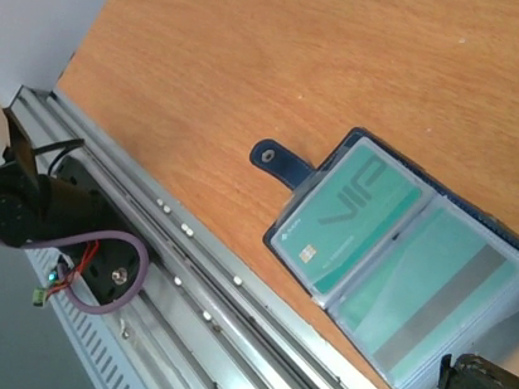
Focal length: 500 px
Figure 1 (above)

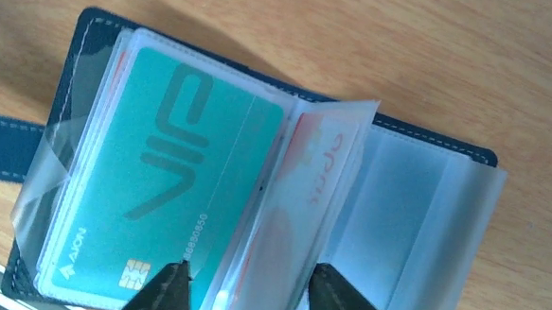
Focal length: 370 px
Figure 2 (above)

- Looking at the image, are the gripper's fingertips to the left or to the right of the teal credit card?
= right
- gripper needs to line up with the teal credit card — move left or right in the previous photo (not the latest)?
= right
